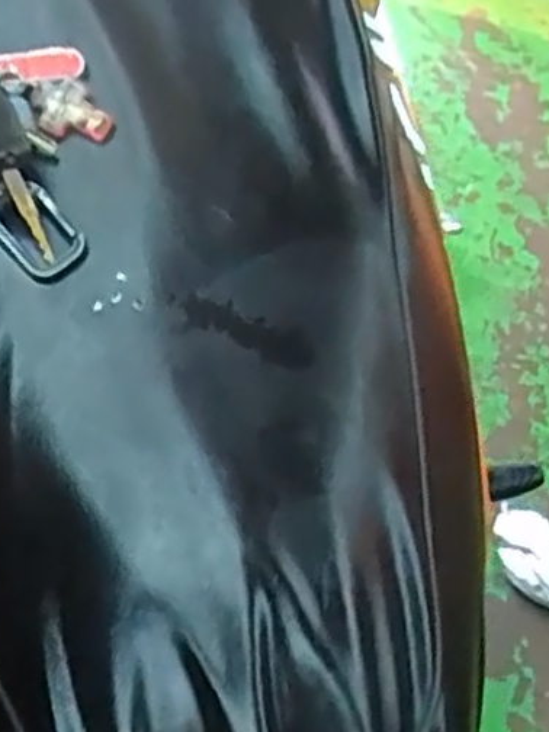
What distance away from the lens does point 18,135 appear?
45.9 centimetres

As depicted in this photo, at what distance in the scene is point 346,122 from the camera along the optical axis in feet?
1.665

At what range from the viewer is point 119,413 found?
16.58 inches

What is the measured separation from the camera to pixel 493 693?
4.156ft

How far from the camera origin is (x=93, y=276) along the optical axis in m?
0.455

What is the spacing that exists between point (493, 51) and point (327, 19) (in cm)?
166.0

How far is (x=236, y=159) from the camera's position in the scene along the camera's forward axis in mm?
485

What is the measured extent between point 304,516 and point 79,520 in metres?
0.100

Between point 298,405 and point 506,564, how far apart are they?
3.328 feet

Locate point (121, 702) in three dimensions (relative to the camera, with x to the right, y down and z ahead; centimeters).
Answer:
(-6.2, 13.7, 36.2)

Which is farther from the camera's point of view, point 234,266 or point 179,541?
point 234,266

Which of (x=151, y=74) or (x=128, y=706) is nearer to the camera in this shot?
(x=128, y=706)

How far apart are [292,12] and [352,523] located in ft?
0.971

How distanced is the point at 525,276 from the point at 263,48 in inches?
48.55

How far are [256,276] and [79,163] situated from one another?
11.5cm

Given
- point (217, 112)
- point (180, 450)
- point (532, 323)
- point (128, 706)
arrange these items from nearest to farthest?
point (128, 706)
point (180, 450)
point (217, 112)
point (532, 323)

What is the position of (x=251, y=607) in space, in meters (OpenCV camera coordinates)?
(-0.009, 0.097, 0.359)

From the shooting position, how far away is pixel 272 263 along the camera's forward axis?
1.503ft

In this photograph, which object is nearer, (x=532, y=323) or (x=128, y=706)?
(x=128, y=706)

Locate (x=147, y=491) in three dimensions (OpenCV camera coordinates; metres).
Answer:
(-0.055, 0.055, 0.394)

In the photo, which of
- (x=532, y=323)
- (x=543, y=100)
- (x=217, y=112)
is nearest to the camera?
(x=217, y=112)

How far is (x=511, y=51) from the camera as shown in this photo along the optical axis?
200.6cm

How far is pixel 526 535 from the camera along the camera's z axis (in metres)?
1.401
